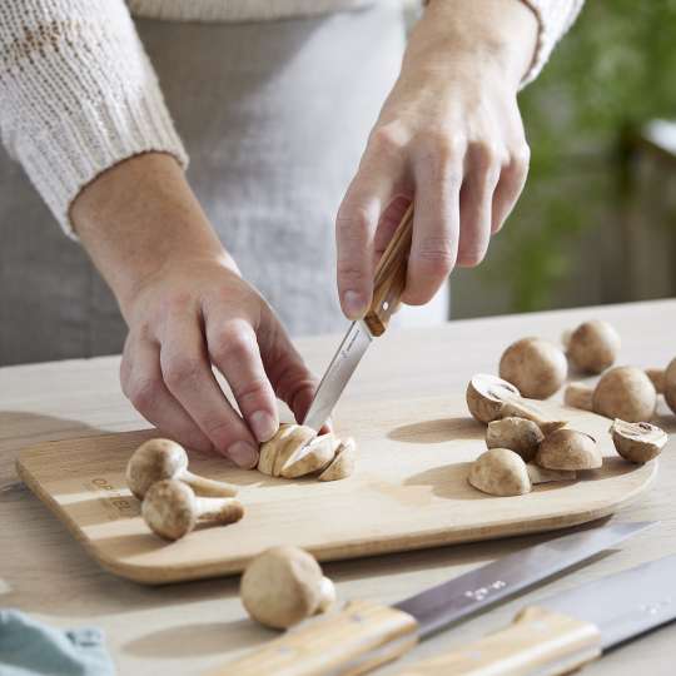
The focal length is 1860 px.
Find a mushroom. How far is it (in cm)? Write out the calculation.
Location: (168, 467)
Endpoints: (129, 460), (235, 488)
Size in pixels = sqrt((235 - 129)**2 + (488 - 460)**2) = 110 px
Physical size ~ 5.4 cm
Distance = focal length * physical size / size in pixels = 1860 * 5.4 / 110 = 91.3 cm
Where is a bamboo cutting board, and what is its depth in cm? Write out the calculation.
Location: (333, 512)
Endpoints: (53, 507), (654, 472)
Size in pixels = sqrt((654 - 53)**2 + (507 - 472)**2) = 602 px
Physical size ~ 30.0 cm
Distance = focal length * physical size / size in pixels = 1860 * 30.0 / 602 = 92.7 cm
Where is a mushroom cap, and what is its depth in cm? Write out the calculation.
Location: (282, 586)
Endpoints: (247, 610), (318, 563)
Size in pixels = sqrt((318 - 247)**2 + (610 - 563)**2) = 85 px
Physical size ~ 3.7 cm
Distance = focal length * physical size / size in pixels = 1860 * 3.7 / 85 = 81.0 cm
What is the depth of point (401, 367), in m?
1.20
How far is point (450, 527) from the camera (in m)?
0.89
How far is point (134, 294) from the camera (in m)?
1.06
